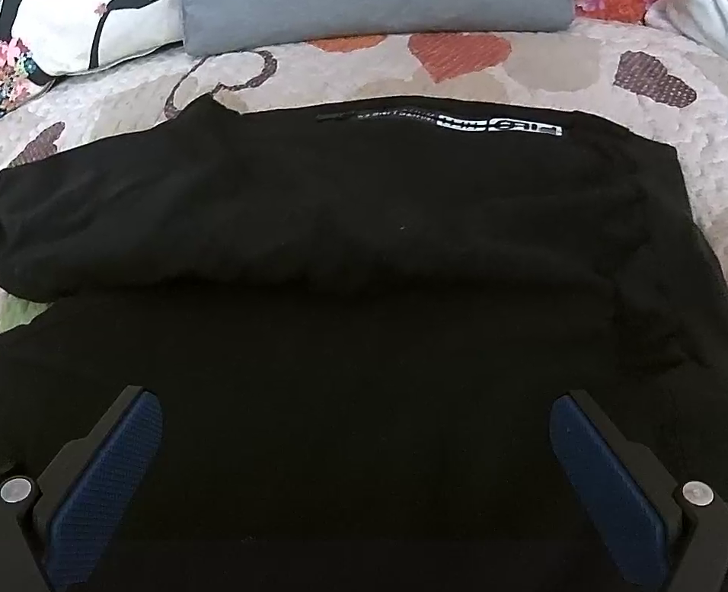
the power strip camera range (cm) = not found
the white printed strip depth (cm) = 26.3
